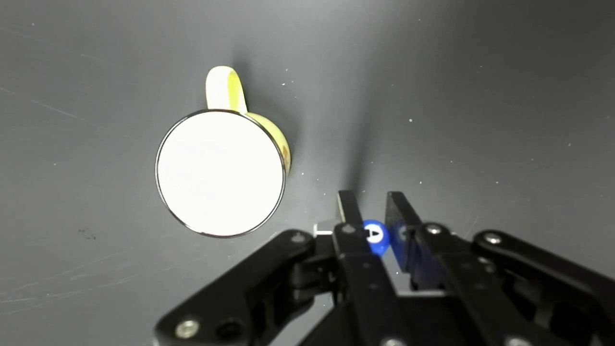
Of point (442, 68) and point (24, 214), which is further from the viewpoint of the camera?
point (24, 214)

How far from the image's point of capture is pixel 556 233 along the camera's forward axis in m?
0.343

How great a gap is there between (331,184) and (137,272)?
0.228 meters

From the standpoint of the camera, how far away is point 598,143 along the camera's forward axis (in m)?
0.322

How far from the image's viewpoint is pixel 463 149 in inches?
12.98

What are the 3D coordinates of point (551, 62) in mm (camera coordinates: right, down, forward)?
(212, -99, 309)

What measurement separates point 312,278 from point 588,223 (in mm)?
346

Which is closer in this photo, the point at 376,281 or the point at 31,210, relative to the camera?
the point at 376,281

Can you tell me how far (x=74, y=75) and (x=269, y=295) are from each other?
1.110 feet

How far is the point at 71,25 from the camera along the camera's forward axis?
0.323 meters

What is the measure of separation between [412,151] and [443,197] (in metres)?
0.055

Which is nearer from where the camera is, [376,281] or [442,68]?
[376,281]

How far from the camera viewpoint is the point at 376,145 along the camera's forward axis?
0.333 metres

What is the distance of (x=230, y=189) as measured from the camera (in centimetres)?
25.8

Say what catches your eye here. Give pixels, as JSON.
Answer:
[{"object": "marker", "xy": [377, 237]}]

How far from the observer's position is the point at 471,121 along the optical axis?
324 millimetres

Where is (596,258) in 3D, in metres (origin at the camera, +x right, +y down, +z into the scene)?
(0.282, 0.083, 0.346)

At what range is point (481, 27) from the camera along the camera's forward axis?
1.004 feet
